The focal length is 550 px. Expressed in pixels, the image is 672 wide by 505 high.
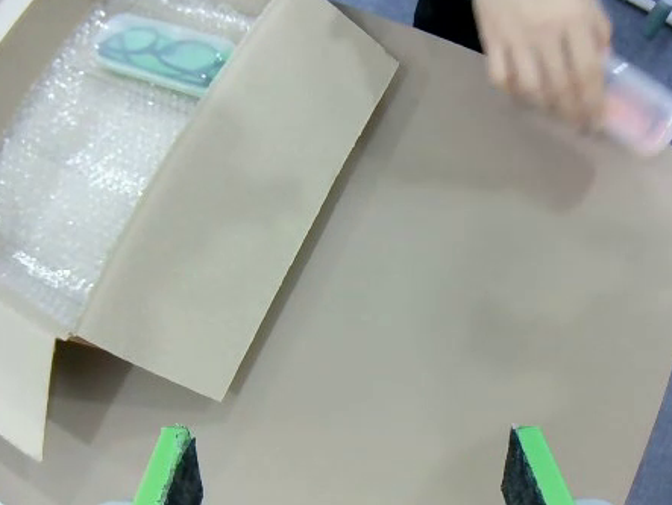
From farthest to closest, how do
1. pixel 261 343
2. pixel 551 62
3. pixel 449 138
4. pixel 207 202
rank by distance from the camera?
pixel 449 138 → pixel 261 343 → pixel 207 202 → pixel 551 62

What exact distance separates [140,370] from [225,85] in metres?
0.25

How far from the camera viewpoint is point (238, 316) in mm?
422

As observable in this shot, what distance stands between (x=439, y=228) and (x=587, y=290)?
14.4cm

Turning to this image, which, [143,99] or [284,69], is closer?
[284,69]

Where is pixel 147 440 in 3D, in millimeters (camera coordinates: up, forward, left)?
(-156, 431, 164)

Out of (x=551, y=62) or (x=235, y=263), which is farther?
(x=235, y=263)

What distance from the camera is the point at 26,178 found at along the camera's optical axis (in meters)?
0.50

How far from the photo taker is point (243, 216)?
0.42m

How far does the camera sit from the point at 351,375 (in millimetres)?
438

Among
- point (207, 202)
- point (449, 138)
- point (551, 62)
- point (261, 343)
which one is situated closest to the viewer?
point (551, 62)

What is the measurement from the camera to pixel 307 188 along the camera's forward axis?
0.45 m

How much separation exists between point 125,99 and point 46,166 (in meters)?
0.10

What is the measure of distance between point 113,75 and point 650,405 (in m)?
0.61

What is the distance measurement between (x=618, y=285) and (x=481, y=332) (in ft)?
0.45

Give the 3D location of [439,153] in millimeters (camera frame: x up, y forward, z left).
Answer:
(91, 489, -92)

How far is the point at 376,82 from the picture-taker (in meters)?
0.48

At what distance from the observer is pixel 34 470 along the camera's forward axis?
42.7 cm

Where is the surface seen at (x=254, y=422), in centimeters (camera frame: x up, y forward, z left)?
(-13.7, 43.1, 6.9)

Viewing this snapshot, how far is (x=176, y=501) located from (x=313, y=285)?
1.149 feet

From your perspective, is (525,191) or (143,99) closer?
(525,191)

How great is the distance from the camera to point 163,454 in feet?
0.39

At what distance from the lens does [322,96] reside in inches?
17.78
